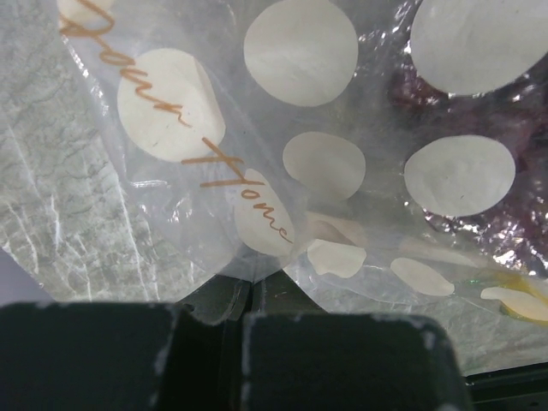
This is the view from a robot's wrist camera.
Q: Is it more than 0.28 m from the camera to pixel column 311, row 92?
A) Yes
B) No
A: B
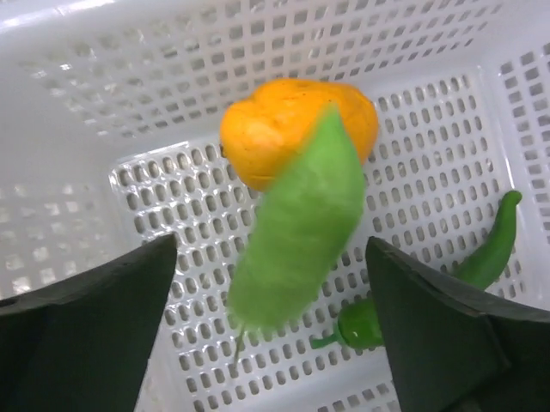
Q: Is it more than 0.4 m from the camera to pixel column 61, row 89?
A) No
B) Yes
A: A
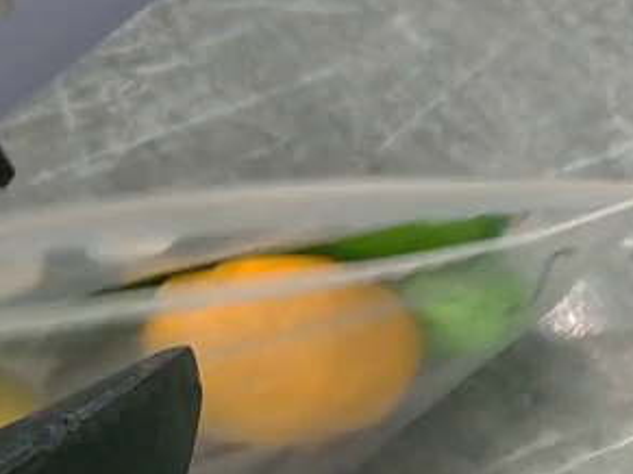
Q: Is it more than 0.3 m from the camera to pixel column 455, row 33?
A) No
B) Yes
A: B
